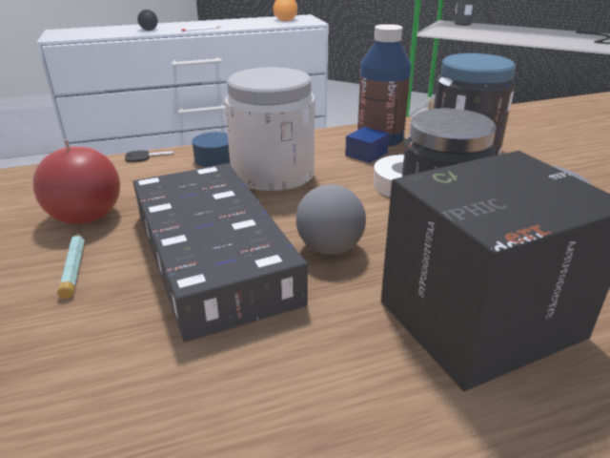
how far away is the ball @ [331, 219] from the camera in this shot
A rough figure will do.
0.39 meters
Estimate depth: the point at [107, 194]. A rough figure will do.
0.45 meters
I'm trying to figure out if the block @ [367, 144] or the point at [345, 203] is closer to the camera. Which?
The point at [345, 203]
